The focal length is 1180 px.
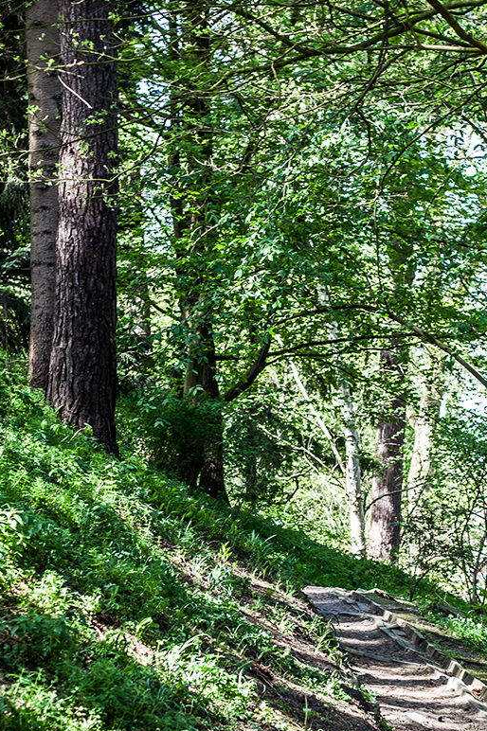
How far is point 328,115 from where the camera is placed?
25.9ft

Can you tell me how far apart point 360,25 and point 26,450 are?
407cm

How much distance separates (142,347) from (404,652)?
204 inches

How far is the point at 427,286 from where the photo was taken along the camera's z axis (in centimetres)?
1449

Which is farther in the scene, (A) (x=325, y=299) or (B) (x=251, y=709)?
(A) (x=325, y=299)

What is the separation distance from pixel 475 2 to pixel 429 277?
262 inches

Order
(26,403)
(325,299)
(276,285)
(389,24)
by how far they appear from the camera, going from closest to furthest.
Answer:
(389,24) → (26,403) → (276,285) → (325,299)

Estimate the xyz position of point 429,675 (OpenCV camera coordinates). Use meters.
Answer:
(2.07, 3.45, 12.86)

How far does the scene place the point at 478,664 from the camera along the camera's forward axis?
1314cm

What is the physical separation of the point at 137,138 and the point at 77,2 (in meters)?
3.68

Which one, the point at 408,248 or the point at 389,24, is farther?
the point at 408,248

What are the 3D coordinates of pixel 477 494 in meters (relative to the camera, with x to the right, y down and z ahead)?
(3.27, 1.81, 16.29)

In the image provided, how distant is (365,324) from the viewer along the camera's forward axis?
612 inches

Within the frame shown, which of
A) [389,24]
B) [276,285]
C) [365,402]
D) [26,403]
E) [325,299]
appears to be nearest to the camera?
[389,24]

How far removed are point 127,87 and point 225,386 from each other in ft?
18.0

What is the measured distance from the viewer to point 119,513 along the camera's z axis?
9.66m

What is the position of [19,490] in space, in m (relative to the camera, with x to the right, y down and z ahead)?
(-1.53, 0.87, 8.18)

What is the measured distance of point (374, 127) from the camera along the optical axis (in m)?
8.20

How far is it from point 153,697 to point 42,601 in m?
0.86

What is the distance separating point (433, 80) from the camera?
8.12 m

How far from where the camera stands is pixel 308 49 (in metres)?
7.89

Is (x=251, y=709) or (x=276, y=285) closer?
(x=251, y=709)

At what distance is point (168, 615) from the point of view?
8299 mm
